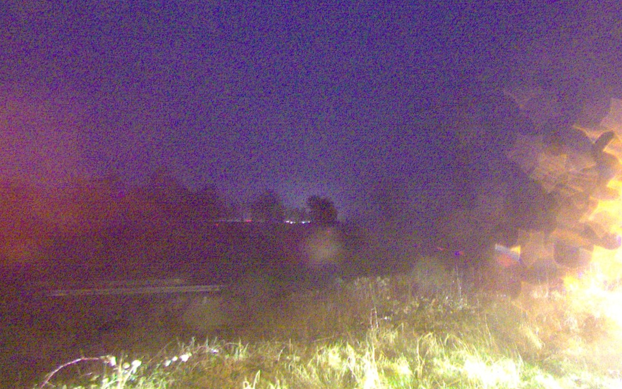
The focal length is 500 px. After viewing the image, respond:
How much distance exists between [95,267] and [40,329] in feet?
124

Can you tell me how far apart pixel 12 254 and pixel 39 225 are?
755 centimetres

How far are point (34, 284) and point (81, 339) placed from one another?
11517mm

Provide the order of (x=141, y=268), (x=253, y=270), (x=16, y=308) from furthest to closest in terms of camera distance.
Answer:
(x=141, y=268)
(x=253, y=270)
(x=16, y=308)

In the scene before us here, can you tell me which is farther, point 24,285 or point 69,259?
point 69,259

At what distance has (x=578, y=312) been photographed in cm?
688

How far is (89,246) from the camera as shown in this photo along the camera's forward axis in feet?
258

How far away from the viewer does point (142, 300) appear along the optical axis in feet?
93.8

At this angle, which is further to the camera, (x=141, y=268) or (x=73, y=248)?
(x=73, y=248)

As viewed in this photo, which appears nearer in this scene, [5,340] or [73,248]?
[5,340]

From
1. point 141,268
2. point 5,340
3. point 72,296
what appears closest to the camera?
point 5,340

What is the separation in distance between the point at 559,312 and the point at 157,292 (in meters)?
24.7

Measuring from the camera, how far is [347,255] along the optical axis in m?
76.0

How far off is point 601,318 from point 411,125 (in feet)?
20.9

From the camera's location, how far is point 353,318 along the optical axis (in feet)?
36.0

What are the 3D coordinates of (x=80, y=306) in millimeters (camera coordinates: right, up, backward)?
(-12115, -5792, -27814)

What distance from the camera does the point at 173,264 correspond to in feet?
222

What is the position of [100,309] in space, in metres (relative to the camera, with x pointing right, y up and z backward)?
(-11.12, -5.96, -27.90)

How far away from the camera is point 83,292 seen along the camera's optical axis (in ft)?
95.8

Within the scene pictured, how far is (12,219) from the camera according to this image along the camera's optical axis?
7536 centimetres

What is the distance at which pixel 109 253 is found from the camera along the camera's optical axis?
78614mm

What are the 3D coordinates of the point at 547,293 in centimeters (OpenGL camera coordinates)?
(521, -208, -1043)

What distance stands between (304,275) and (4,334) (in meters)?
26.4
